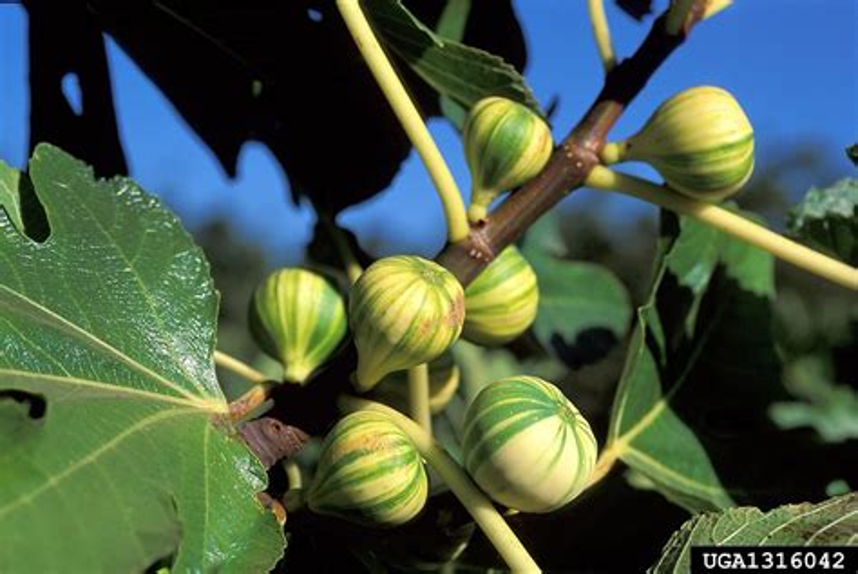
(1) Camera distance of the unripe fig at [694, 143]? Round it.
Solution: about 58 centimetres
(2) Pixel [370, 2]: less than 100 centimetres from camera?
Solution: yes
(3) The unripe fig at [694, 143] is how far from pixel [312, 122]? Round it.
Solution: about 16 centimetres
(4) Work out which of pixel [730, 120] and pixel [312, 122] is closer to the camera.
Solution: pixel [730, 120]
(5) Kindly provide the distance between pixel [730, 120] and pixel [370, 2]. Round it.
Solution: about 12 centimetres
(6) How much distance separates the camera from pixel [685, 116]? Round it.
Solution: about 59 centimetres
